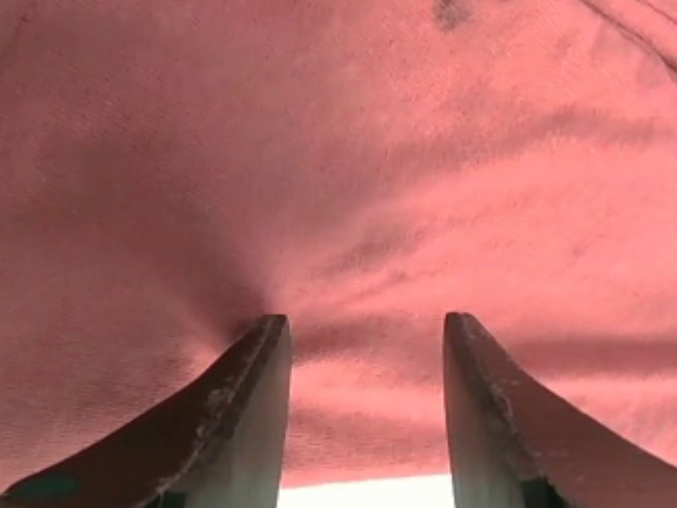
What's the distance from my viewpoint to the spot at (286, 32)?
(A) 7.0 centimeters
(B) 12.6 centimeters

(B)

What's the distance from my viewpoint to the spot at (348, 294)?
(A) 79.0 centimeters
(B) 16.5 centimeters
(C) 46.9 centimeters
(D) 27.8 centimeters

(B)

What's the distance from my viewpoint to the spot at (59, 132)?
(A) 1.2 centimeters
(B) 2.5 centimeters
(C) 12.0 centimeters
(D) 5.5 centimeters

(C)

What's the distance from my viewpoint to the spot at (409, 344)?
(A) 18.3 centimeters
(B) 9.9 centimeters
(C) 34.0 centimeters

(A)

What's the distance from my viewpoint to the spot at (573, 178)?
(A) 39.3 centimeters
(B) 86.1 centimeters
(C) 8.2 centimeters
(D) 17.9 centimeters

(D)

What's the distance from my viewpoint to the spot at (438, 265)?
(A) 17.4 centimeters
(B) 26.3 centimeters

(A)

